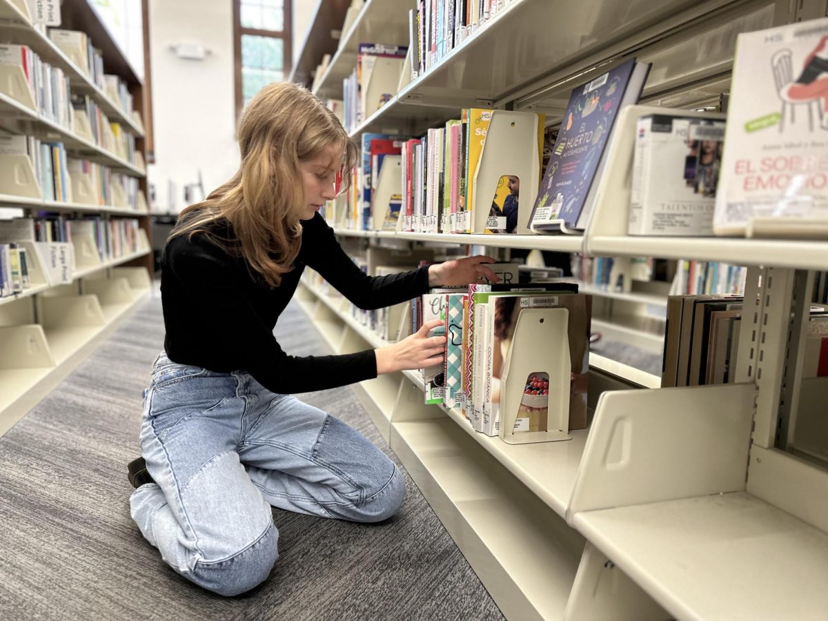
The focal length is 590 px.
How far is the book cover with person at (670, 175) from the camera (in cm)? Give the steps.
Edge pixels: (676, 115), (676, 236)
Actual size ≈ 16.4 cm
Size in pixels = 236 - 115 = 121 px
Distance from the camera = focal length · actual size / size in pixels = 590 · 16.4 / 121 = 80.0 cm
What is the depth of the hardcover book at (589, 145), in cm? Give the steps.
Edge pixels: (620, 63), (549, 232)
Actual size ≈ 32.0 cm
Size in pixels = √((620 - 549)² + (232 - 63)²) = 183 px
Distance from the camera = focal length · actual size / size in pixels = 590 · 32.0 / 183 = 103.2 cm
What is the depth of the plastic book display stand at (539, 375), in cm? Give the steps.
Edge pixels: (537, 308), (533, 443)
Actual size ≈ 27.1 cm
Size in pixels = √((537 - 533)² + (443 - 308)²) = 135 px
Distance from the camera = focal length · actual size / size in pixels = 590 · 27.1 / 135 = 118.4 cm
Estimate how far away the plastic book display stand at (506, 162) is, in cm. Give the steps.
Edge pixels: (512, 111), (502, 231)
Actual size ≈ 28.0 cm
Size in pixels = √((512 - 502)² + (231 - 111)²) = 120 px
Distance from the camera = focal length · actual size / size in pixels = 590 · 28.0 / 120 = 137.7 cm
